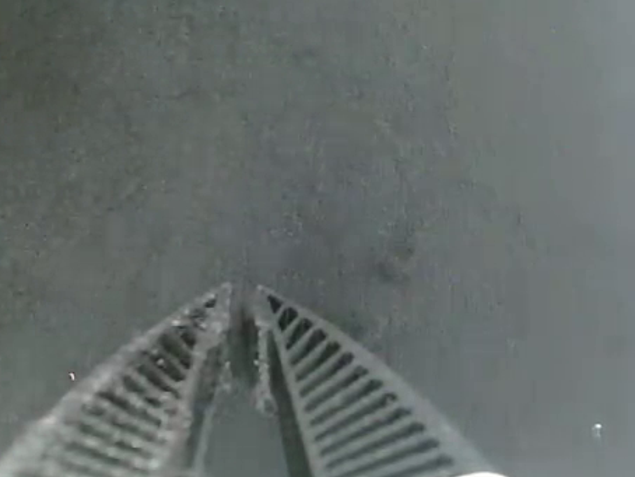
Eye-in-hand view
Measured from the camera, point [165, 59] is twenty-six centimetres away.
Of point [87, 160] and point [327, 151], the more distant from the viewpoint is point [327, 151].
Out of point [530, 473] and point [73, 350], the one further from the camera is point [530, 473].
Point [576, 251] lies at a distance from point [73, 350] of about twenty-nine centimetres.
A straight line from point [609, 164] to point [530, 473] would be twenty-one centimetres long.
